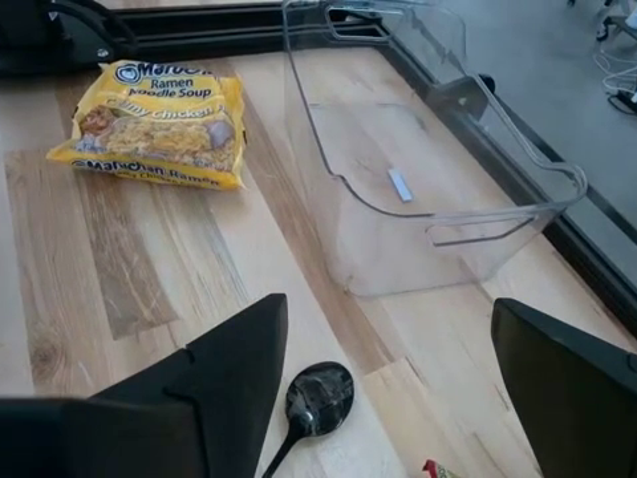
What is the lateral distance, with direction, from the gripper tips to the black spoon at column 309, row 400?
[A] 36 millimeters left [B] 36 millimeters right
[A] 36 millimeters left
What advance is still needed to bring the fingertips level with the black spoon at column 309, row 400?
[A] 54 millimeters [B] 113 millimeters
[B] 113 millimeters
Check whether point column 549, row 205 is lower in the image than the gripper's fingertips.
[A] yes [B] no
[B] no
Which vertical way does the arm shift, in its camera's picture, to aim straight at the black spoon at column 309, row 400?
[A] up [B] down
[B] down
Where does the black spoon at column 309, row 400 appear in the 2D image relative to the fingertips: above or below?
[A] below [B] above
[A] below
